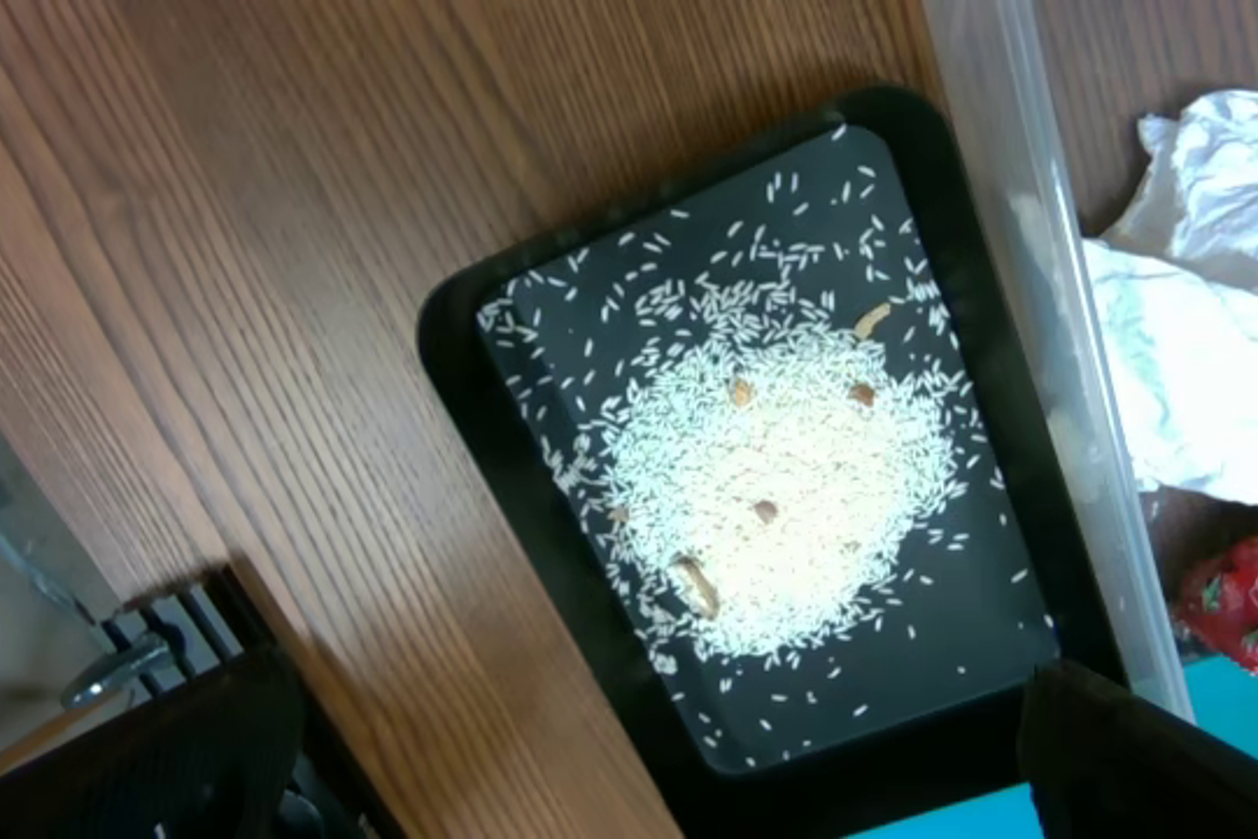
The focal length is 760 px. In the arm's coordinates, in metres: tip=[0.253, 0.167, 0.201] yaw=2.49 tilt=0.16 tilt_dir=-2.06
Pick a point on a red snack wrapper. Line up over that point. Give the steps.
Red snack wrapper: pixel (1254, 593)
Going straight down, the gripper lands at: (676, 353)
Error right in the picture ≈ 0.211 m
Error up in the picture ≈ -0.075 m
Picture right, in the arm's axes = (cos(yaw), sin(yaw)) = (cos(2.49), sin(2.49)) = (-0.795, 0.606)
Picture up, in the arm's axes = (-sin(yaw), cos(yaw)) = (-0.606, -0.795)
Move = error right × picture right + error up × picture up = 0.211 × (-0.795, 0.606) + (-0.075) × (-0.606, -0.795) = (-0.122, 0.187) m
New position = tip + move = (0.253, 0.167) + (-0.122, 0.187) = (0.131, 0.354) m
Distance to move = √((-0.122)² + 0.187²) = 0.223 m
Lined up already (within 0.02 m)? 0.223 ≥ 0.02, so no
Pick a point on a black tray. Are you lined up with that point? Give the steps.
Black tray: pixel (953, 672)
Going straight down, the gripper lands at: (676, 353)
Error right in the picture ≈ 0.125 m
Error up in the picture ≈ -0.141 m
Picture right, in the arm's axes = (cos(yaw), sin(yaw)) = (cos(2.49), sin(2.49)) = (-0.795, 0.606)
Picture up, in the arm's axes = (-sin(yaw), cos(yaw)) = (-0.606, -0.795)
Move = error right × picture right + error up × picture up = 0.125 × (-0.795, 0.606) + (-0.141) × (-0.606, -0.795) = (-0.014, 0.188) m
New position = tip + move = (0.253, 0.167) + (-0.014, 0.188) = (0.239, 0.355) m
Distance to move = √((-0.014)² + 0.188²) = 0.189 m
Lined up (within 0.02 m)? 0.189 ≥ 0.02, so no
